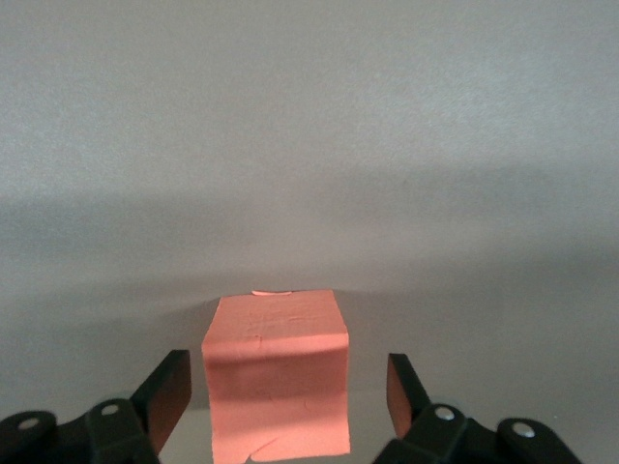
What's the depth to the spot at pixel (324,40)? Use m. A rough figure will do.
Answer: 0.19
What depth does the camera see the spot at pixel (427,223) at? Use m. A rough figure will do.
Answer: 0.21
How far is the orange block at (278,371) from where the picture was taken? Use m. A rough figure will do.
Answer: 0.15
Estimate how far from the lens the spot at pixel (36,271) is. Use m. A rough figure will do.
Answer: 0.20
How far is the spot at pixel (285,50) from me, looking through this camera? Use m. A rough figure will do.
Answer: 0.19
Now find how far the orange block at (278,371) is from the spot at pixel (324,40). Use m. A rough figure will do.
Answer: 0.16
